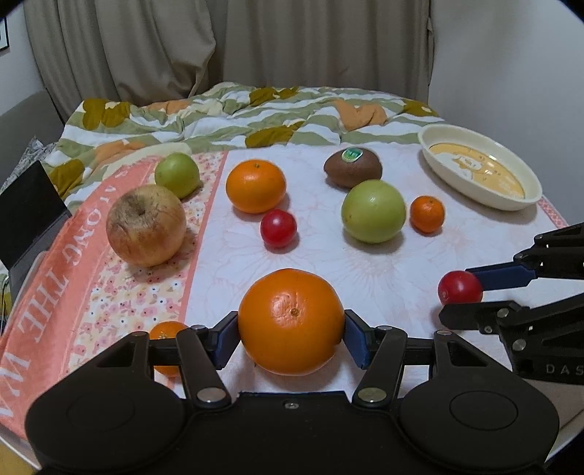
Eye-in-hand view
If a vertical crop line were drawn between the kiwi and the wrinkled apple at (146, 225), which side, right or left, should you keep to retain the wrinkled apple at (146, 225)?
Left.

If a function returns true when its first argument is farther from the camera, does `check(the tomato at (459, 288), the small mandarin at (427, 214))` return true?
No.

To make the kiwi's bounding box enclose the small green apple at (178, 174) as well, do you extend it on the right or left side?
Left.

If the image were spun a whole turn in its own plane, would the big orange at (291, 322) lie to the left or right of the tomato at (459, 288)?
Left.

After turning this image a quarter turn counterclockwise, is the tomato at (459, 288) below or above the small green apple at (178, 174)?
Above.

